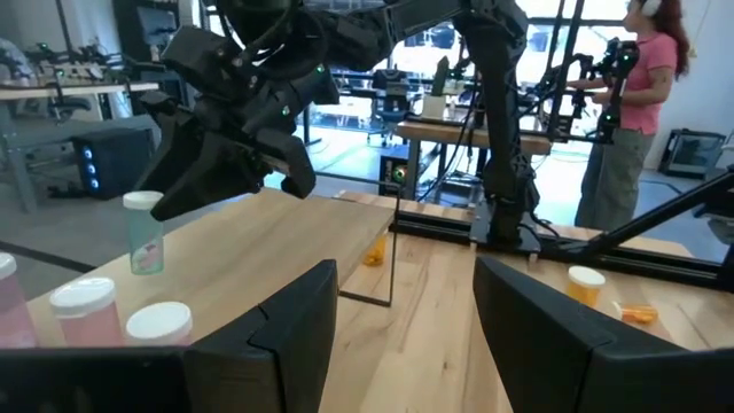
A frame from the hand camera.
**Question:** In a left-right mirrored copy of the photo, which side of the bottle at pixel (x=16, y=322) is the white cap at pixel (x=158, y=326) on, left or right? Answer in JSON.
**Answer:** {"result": "left"}

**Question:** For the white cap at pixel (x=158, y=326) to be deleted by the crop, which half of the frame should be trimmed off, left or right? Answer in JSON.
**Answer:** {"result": "left"}

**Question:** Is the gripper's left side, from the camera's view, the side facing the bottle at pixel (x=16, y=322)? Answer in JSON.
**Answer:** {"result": "yes"}

